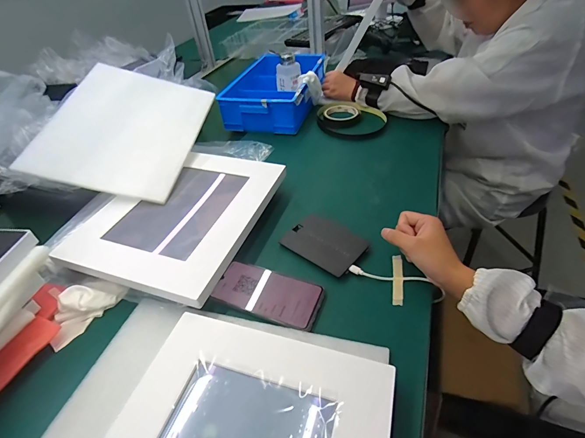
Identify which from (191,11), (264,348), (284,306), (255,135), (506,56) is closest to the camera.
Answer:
(264,348)

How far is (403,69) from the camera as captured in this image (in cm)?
72.7

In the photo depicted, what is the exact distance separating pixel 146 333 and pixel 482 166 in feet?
2.77

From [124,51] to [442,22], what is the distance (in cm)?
95.3

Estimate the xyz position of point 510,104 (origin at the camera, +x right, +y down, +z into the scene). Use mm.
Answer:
(465, -245, 692)

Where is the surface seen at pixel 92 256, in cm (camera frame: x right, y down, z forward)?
(-28.1, 5.3, 45.5)

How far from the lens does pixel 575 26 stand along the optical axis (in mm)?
607

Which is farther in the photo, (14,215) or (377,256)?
(14,215)

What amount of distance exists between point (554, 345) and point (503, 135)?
55.7 cm

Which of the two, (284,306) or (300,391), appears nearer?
(300,391)

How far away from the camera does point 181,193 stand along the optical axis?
1.816ft

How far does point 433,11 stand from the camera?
0.88 m

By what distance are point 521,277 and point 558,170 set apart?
23.20 inches

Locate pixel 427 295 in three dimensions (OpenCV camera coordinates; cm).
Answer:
(17.8, 10.1, 42.9)

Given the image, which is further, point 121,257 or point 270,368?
point 121,257

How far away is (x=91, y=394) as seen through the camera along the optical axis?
0.35 metres

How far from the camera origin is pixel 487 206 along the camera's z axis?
87.1 cm

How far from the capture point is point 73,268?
1.499 feet

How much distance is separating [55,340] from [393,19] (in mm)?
1552

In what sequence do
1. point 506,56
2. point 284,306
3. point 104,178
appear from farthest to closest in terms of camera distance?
1. point 506,56
2. point 104,178
3. point 284,306

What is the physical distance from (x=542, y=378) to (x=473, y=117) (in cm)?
55.9

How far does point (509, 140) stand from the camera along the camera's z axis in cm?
74.3

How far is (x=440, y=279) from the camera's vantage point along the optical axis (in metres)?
0.41
